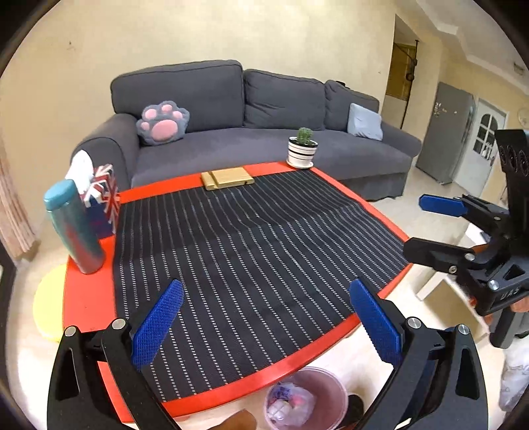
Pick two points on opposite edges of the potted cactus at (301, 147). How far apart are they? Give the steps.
Real size ≈ 8.8 cm
Endpoints: (288, 146), (316, 149)
Size in the image = √((316 − 288)² + (149 − 146)²) = 28 px
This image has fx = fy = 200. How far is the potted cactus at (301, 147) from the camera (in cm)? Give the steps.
Depth = focal length × real size ÷ size in the image = 200 × 8.8 ÷ 28 = 62.9 cm
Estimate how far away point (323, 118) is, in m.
1.36
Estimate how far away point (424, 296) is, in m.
0.77
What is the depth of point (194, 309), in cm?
24.8
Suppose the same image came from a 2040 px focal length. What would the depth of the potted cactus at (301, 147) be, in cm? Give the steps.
Depth = focal length × real size ÷ size in the image = 2040 × 8.8 ÷ 28 = 641.1 cm
